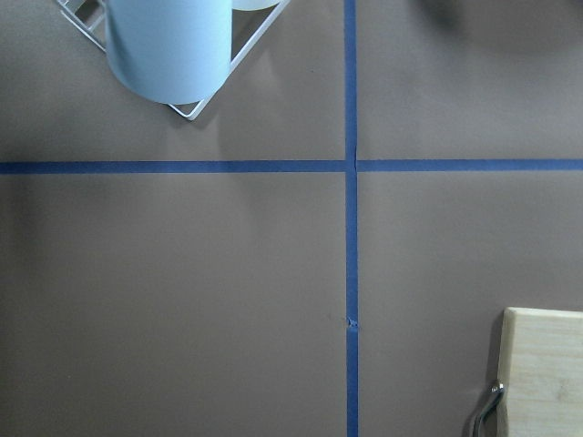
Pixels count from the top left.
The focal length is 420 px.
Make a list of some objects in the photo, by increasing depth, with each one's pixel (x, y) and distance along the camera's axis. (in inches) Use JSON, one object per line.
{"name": "light blue cup", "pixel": [163, 51], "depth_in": 8.9}
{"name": "wooden board", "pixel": [540, 366], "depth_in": 13.8}

